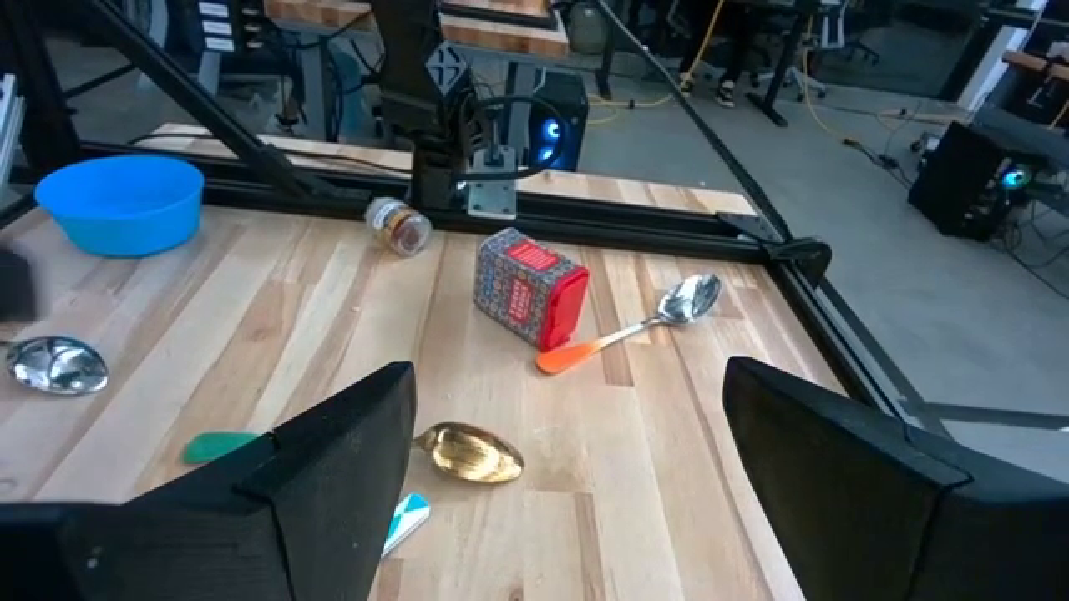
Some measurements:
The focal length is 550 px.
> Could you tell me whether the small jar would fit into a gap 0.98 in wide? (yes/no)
no
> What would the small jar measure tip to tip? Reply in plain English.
I'd guess 2.5 in.
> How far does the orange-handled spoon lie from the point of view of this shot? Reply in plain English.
19.1 in.
